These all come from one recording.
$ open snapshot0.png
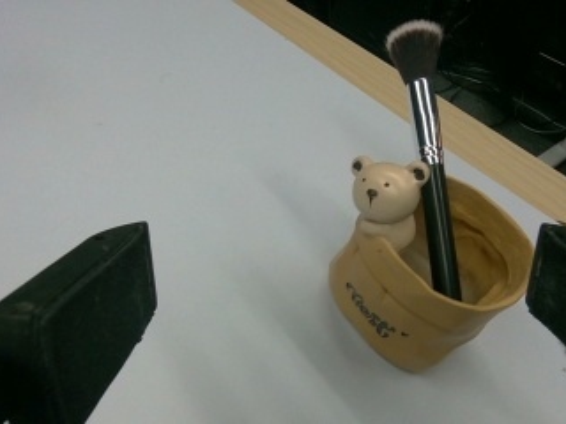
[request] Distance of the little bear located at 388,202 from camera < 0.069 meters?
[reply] no
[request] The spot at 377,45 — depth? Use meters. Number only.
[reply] 1.66
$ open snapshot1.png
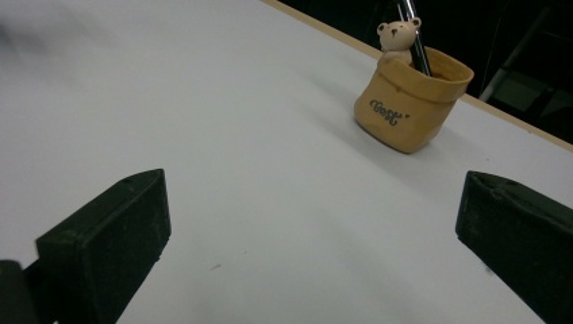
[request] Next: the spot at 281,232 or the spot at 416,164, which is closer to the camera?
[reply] spot at 281,232
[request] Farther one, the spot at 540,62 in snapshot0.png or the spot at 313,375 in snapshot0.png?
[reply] spot at 540,62 in snapshot0.png
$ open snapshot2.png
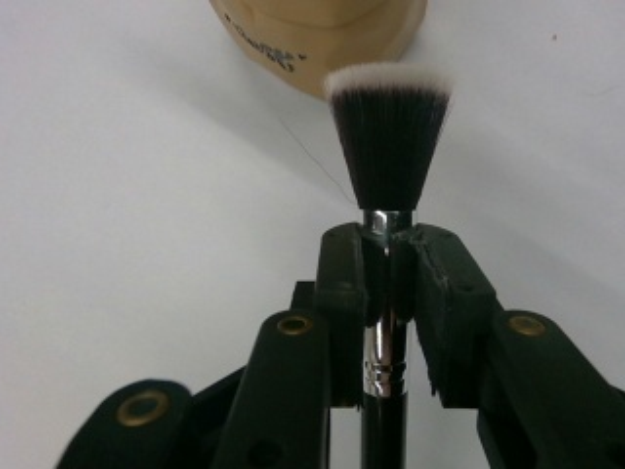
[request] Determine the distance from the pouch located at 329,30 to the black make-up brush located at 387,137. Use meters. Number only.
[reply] 0.07
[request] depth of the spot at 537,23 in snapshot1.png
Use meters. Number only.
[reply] 1.21
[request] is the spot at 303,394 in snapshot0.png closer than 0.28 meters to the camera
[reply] yes
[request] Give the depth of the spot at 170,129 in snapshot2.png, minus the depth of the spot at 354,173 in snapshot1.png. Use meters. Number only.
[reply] -0.06
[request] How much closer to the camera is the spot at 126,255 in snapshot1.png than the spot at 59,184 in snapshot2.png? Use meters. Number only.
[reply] 0.13
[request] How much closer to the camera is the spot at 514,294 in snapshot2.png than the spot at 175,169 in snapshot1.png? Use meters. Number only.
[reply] 0.06
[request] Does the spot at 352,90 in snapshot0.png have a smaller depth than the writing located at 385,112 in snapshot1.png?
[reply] no
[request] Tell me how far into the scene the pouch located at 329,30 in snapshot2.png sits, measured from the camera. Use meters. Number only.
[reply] 0.13
